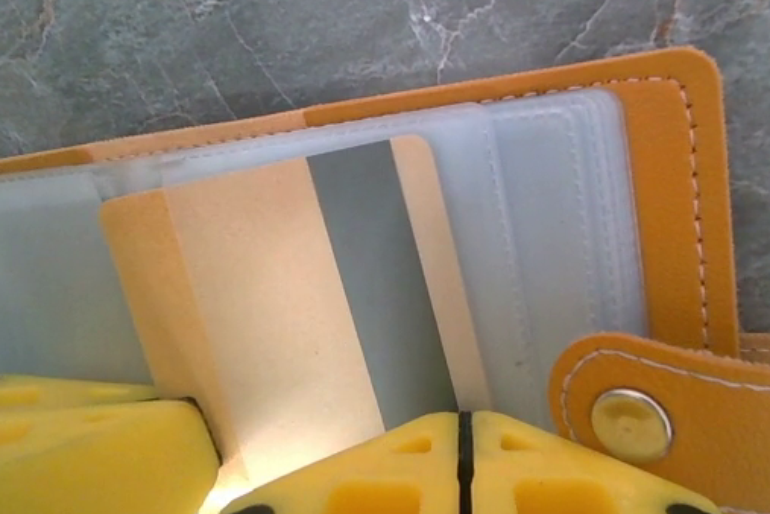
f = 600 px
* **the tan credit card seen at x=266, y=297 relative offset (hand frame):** 3.1 centimeters left, then 2.1 centimeters up, then 0.8 centimeters forward.
